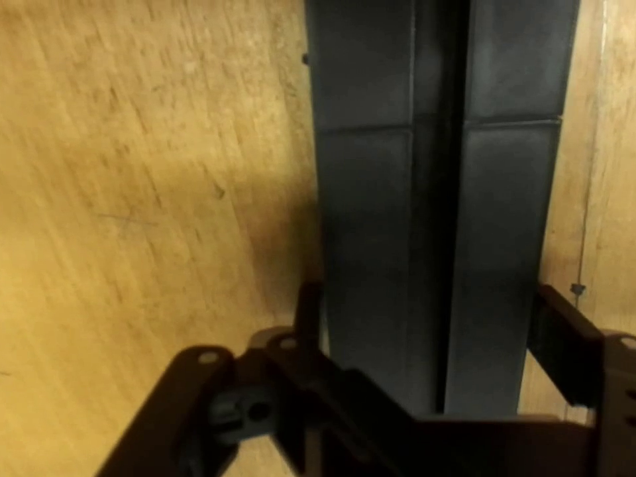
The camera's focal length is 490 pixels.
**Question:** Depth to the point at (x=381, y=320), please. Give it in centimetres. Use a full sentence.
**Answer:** Measured from the camera, the point at (x=381, y=320) is 14.9 cm away.

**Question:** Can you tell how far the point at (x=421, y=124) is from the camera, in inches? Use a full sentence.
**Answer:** The camera is separated from the point at (x=421, y=124) by 5.1 in.

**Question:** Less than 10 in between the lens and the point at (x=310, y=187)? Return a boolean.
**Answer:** true

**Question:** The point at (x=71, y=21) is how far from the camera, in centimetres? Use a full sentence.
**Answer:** The point at (x=71, y=21) appears at a camera distance of 12.7 cm.

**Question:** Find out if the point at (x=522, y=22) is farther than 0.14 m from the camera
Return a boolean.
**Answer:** false

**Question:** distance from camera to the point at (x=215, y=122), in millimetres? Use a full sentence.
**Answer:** In camera coordinates, the point at (x=215, y=122) has a depth of 138 mm.

